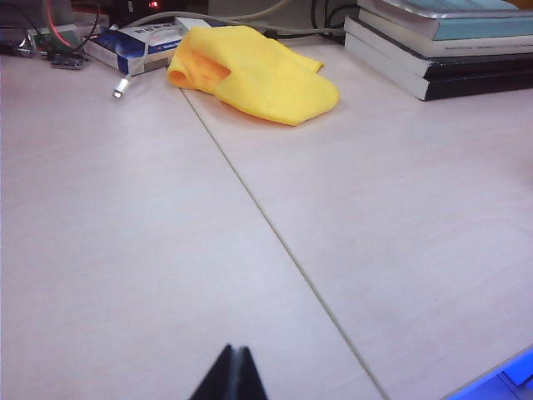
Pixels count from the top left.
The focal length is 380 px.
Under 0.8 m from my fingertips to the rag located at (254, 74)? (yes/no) yes
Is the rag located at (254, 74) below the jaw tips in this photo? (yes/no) no
